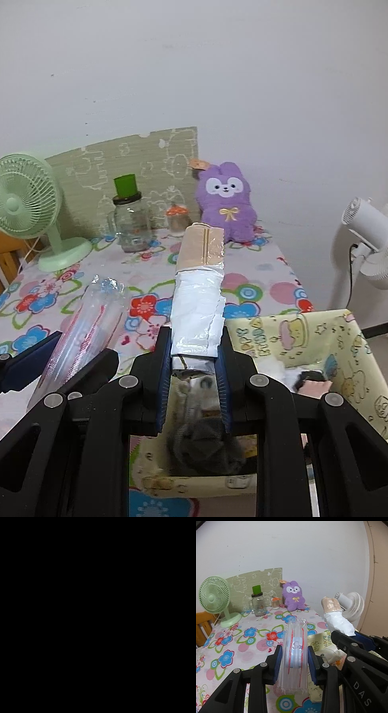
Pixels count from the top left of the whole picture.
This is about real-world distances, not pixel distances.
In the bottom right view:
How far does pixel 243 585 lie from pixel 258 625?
0.329 m

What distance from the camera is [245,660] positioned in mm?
266

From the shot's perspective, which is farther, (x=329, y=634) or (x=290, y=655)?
(x=329, y=634)

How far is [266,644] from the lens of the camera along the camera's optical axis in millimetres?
337

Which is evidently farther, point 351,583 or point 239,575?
point 351,583

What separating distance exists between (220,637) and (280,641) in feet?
1.157

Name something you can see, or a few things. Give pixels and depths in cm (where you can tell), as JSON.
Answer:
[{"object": "purple plush bunny", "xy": [293, 596], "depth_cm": 56.8}, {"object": "sage-green mat", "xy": [257, 583], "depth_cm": 58.0}, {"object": "clear jar", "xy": [258, 605]}, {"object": "mint-green fan", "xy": [214, 596]}, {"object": "tablecloth", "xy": [236, 639], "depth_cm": 36.4}]

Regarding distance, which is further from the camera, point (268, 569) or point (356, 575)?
point (356, 575)

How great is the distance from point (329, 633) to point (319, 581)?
59.0cm

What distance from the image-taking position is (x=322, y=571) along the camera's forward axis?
0.658 meters

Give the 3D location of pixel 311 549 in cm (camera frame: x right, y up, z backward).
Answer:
(14.1, 52.6, -54.8)

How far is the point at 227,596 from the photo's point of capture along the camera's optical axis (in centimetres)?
38.2

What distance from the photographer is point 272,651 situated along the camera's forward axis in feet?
1.004

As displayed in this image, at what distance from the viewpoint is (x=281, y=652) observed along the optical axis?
0.099 metres

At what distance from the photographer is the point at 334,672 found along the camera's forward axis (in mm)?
57

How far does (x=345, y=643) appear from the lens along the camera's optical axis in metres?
0.083

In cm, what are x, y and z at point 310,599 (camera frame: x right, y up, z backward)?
(15.8, 14.7, -75.7)

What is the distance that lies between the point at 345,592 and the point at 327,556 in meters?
0.426
